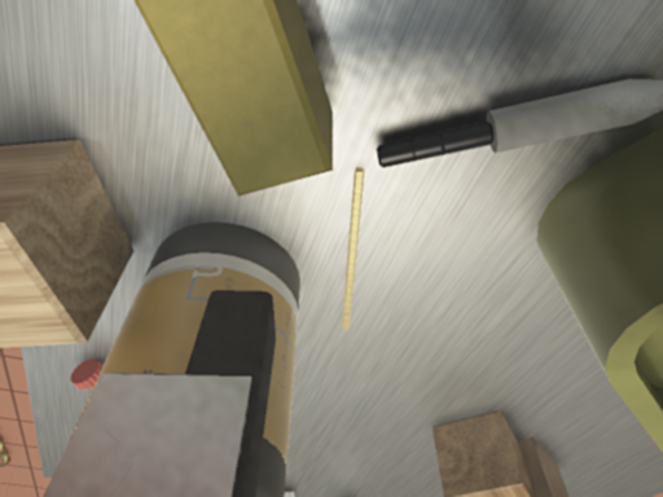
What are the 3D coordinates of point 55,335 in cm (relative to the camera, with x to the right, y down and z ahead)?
(-7.1, 2.2, 11.6)

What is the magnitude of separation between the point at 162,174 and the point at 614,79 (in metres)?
0.123

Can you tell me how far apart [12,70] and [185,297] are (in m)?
0.070

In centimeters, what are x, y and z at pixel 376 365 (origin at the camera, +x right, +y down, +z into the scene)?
(1.9, 5.0, 19.2)

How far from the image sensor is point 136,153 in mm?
127

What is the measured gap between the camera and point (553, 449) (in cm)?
24.1

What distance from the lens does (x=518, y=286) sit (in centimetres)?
16.1

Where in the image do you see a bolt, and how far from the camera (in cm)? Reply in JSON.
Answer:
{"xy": [86, 374], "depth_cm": 18.3}

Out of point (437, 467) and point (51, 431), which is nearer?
point (51, 431)

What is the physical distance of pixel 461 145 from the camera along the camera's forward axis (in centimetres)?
11.5

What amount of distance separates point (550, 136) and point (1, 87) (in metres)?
0.139

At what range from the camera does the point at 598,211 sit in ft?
0.391

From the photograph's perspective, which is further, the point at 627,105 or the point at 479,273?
the point at 479,273

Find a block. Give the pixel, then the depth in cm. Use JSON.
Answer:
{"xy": [249, 86], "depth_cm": 8.2}

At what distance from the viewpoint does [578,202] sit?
0.413ft

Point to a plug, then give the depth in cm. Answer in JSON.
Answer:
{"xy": [536, 122], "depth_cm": 11.0}

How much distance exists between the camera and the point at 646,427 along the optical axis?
0.424 feet

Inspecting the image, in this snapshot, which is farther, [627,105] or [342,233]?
[342,233]

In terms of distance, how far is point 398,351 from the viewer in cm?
18.5
